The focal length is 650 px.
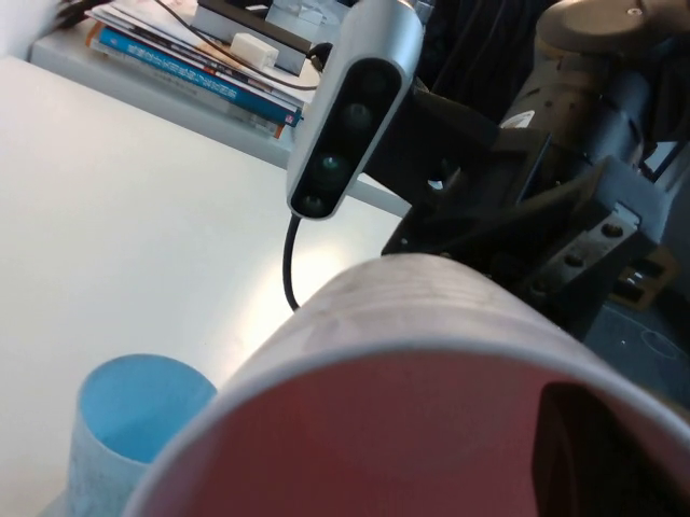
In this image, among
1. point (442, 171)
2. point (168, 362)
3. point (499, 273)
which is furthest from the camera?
point (168, 362)

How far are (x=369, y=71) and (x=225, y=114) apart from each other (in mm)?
919

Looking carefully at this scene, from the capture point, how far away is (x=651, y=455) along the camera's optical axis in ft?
0.287

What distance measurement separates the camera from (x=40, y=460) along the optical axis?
0.411 metres

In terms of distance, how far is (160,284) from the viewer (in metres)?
0.615

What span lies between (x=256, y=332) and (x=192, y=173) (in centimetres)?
30.3

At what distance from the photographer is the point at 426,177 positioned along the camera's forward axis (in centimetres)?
26.8

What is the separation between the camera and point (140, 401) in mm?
396

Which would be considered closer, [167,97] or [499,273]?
[499,273]

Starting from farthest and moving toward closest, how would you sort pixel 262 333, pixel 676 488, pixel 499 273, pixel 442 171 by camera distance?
pixel 262 333, pixel 442 171, pixel 499 273, pixel 676 488

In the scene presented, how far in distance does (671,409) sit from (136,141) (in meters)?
0.829

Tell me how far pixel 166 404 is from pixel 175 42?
2.647 feet

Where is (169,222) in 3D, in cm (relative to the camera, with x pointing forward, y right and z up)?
(71.7, -18.8, 5.0)

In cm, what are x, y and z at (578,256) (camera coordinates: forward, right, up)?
(19.9, 7.2, 0.3)

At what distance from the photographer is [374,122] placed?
0.227m

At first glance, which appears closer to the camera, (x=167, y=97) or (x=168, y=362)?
(x=168, y=362)

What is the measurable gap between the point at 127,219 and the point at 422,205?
1.593ft

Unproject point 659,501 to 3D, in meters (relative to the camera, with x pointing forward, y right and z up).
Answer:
(0.075, 0.036, -0.027)

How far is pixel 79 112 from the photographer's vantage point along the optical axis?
33.21 inches

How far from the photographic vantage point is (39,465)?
1.337 feet

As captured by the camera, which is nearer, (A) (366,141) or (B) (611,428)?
(B) (611,428)

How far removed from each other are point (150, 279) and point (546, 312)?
1.535 ft

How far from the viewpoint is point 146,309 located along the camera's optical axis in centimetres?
57.6
